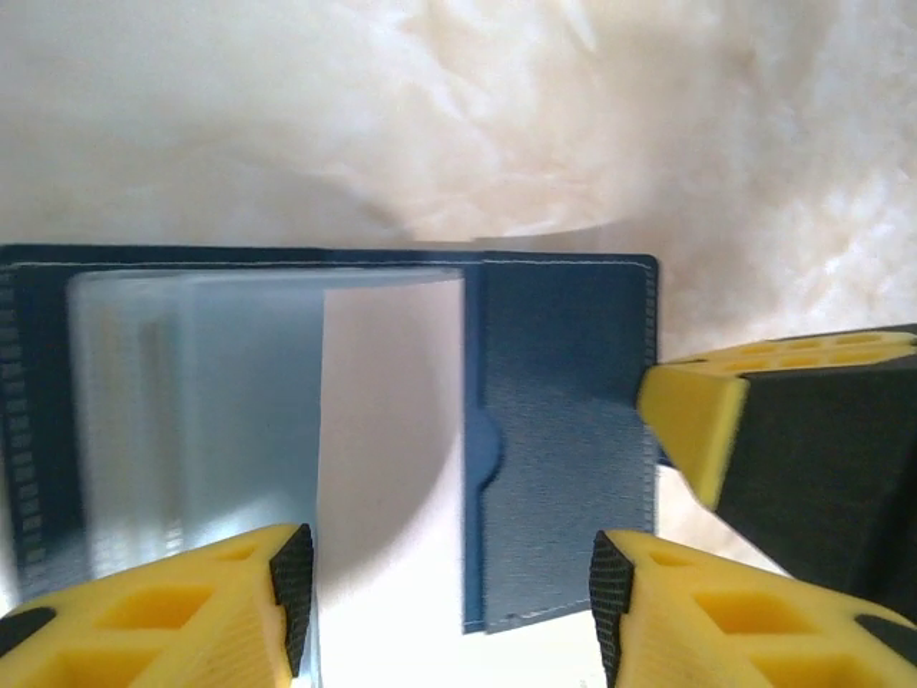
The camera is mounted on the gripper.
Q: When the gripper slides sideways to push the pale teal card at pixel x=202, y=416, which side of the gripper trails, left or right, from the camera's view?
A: right
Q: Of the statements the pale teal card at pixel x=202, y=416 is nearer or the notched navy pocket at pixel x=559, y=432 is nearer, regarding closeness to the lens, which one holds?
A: the pale teal card is nearer
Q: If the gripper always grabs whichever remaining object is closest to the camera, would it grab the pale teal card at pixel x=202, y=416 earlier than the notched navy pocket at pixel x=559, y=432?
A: yes
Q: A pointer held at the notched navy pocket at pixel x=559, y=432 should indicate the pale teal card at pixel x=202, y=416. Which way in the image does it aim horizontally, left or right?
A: left
